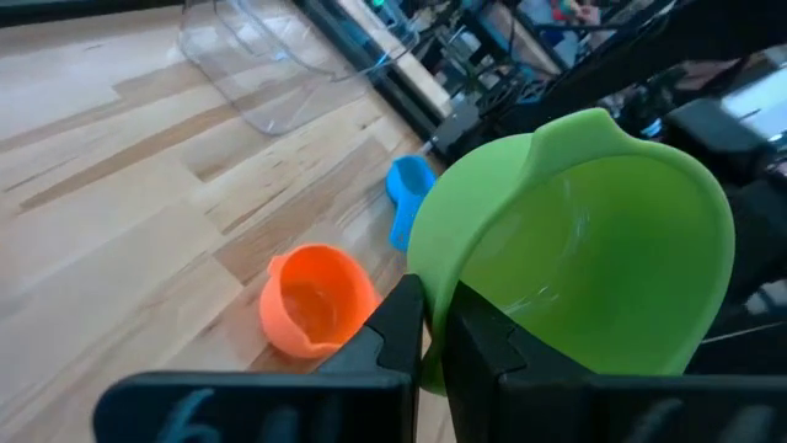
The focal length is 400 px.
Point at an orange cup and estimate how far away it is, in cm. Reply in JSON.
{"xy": [317, 297], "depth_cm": 36.1}
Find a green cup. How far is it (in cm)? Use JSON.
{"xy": [574, 217], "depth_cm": 14.1}
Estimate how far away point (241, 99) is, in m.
0.427
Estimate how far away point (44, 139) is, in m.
0.290
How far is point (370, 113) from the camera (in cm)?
57.1
